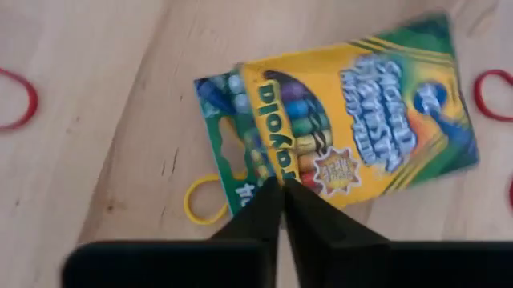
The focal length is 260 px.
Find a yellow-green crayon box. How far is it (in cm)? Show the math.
Pixel: (362, 121)
Opposite edges: (263, 142), (459, 92)
Apparent span = √((459 − 263)² + (142 − 92)²) = 202 px
Real span ≈ 9.3 cm
Depth = focal length × real span / apparent span = 260 × 9.3 / 202 = 12.0 cm
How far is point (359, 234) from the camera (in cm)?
6.1
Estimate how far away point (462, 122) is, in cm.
11.6
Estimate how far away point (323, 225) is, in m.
0.07
